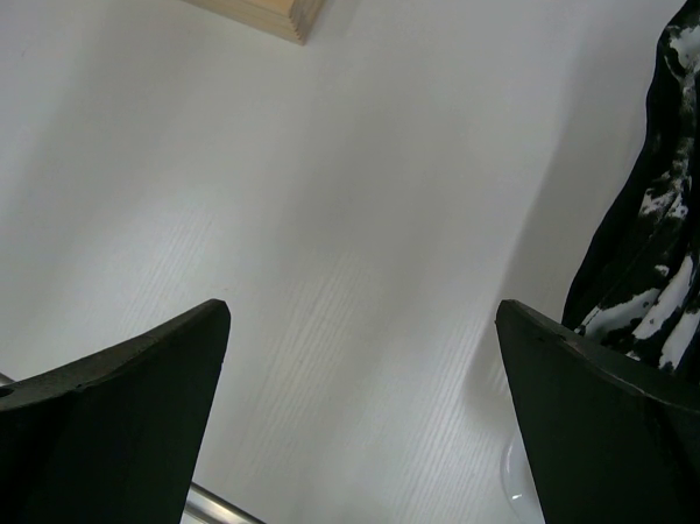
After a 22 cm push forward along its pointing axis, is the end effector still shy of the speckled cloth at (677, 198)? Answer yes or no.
no
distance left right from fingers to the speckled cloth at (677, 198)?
Relative to the jaws, the side-to-side position of the speckled cloth at (677, 198) is 17 cm to the right.
